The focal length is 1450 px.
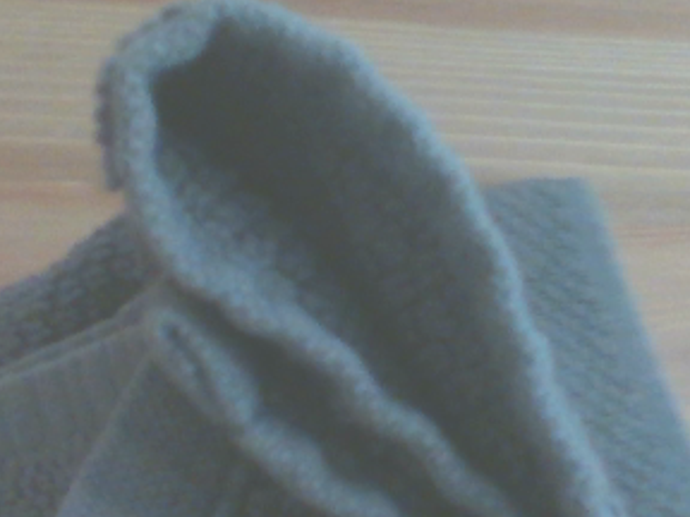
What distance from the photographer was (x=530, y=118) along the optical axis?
1.321ft

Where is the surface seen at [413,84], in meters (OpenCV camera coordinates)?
(0.019, -0.048, 0.397)

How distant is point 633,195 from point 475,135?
0.047 m

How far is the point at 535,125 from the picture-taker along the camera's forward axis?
15.84 inches

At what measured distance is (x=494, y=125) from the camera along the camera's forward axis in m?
0.399

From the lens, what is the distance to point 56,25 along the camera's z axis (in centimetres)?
37.7

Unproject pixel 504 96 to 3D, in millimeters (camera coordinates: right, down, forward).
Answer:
(44, -45, 403)

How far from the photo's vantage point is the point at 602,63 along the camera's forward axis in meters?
0.415

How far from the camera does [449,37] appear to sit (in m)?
0.405

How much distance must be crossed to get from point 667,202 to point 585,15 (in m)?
0.060

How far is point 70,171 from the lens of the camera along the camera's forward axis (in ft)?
1.193

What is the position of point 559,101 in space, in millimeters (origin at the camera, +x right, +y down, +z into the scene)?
(60, -44, 407)

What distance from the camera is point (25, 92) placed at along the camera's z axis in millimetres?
368

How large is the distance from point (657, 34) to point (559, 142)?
51mm

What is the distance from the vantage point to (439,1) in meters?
0.409
